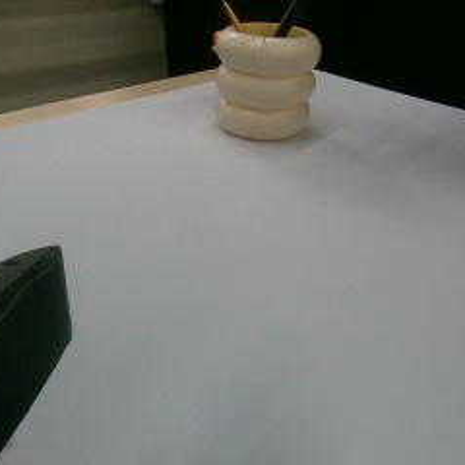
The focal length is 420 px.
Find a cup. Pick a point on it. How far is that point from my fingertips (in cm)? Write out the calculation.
Where the fingertips would meet: pixel (262, 261), depth ≈ 11.4 cm
Cup: pixel (264, 78), depth ≈ 39.4 cm
Ahead = object depth - fingertip depth = 39.4 - 11.4 = 28.0 cm
Right of the fingertips ≈ 2.6 cm
Down from the fingertips ≈ -15.3 cm
Straight-line distance = √(ahead² + right² + down²) = √(28.0² + 2.6² + (-15.3)²) = 32.0 cm
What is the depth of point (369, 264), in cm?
27.8
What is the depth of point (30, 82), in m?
1.523
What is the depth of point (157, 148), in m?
0.406
